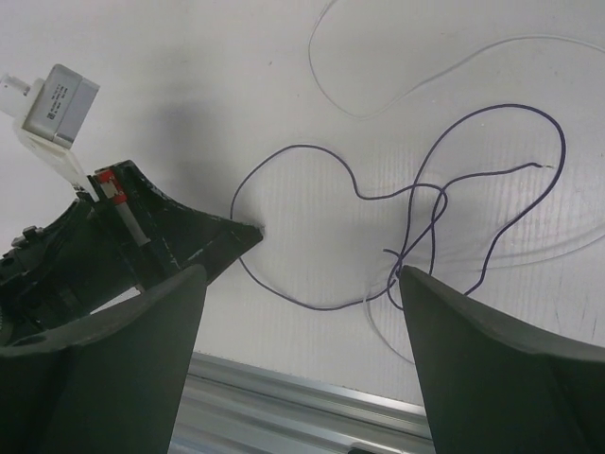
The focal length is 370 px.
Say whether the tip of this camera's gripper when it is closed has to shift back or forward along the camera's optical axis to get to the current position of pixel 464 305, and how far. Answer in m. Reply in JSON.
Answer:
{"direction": "back", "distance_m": 0.048}

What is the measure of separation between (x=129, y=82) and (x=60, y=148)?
0.19 metres

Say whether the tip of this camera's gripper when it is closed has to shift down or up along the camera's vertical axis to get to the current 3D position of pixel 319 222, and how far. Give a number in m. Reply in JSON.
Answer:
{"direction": "up", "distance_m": 0.025}

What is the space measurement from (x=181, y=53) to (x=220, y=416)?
0.34m

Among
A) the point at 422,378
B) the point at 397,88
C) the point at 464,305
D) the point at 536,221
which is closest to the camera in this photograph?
the point at 464,305

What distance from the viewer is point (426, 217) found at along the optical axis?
0.866ft

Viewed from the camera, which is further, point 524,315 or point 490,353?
point 524,315

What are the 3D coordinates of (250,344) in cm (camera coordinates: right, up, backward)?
(-4.8, -10.2, -33.2)

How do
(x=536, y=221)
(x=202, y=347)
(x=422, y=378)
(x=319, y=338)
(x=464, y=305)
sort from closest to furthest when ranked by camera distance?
1. (x=464, y=305)
2. (x=422, y=378)
3. (x=536, y=221)
4. (x=319, y=338)
5. (x=202, y=347)

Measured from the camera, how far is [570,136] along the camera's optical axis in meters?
0.23

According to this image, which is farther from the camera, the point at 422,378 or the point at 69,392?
the point at 422,378

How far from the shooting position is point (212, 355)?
0.35 meters

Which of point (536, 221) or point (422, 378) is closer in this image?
point (422, 378)

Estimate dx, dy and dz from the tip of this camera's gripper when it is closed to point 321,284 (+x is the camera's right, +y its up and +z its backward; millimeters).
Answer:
(16, -25, -150)

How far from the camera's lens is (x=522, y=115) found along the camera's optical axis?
236 millimetres

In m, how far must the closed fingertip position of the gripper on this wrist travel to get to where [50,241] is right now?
0.14

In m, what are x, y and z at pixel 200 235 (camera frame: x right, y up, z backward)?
(-0.073, -0.003, -0.261)

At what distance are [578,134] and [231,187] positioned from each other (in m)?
0.25

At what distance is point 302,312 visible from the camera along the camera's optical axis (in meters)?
0.31

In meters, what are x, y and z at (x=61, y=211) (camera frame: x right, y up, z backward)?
(-0.266, 0.023, -0.403)

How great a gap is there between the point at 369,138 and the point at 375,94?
1.25 inches

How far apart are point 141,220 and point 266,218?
117 mm

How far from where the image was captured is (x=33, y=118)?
7.26 inches

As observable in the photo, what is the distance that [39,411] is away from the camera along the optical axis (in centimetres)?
6.0

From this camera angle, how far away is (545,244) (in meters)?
0.24

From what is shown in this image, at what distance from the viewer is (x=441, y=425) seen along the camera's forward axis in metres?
0.10

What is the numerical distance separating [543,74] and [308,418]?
1.023 feet
